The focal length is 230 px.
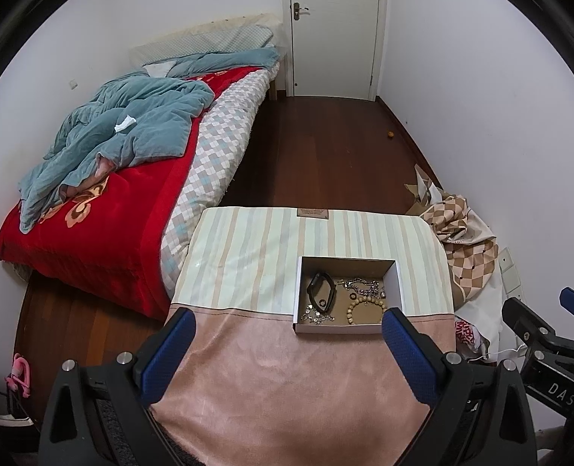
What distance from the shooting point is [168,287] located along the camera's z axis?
0.464 metres

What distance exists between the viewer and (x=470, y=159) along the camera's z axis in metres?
0.814

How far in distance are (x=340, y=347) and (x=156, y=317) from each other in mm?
534

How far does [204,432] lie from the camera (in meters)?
0.257

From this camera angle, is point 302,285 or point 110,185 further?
point 110,185

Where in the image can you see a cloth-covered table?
(285,382)

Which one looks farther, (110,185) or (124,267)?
(110,185)

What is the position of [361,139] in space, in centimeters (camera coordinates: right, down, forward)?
(54.7, -69.5, 153.7)

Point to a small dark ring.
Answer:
(353,296)

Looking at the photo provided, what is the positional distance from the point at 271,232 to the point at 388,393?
1.310 feet

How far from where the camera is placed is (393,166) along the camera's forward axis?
134.2 centimetres

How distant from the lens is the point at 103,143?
609mm

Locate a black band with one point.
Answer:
(320, 290)

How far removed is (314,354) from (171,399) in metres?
0.270

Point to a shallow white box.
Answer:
(398, 284)

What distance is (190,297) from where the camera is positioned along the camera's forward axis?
41.1cm

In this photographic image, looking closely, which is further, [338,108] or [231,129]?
[338,108]

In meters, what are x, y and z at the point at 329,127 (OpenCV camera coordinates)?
(0.326, -0.821, 1.637)

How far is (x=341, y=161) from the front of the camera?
1365mm

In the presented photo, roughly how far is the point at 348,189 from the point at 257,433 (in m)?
1.164

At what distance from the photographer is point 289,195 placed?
119.4 cm
